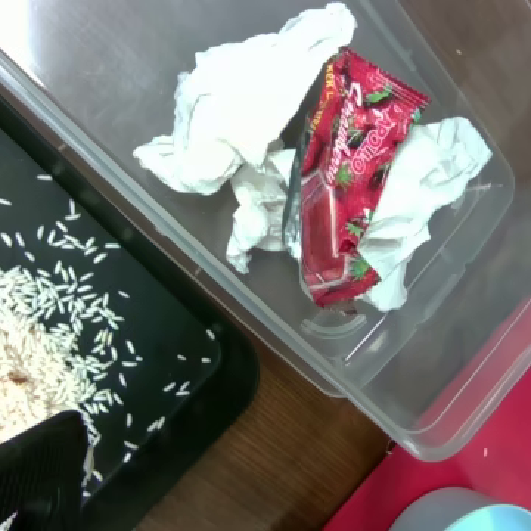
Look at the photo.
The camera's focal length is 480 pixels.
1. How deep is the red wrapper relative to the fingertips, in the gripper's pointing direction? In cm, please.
Approx. 16.6 cm.
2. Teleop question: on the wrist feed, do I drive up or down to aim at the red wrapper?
Up.
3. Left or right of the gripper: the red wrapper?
Right.
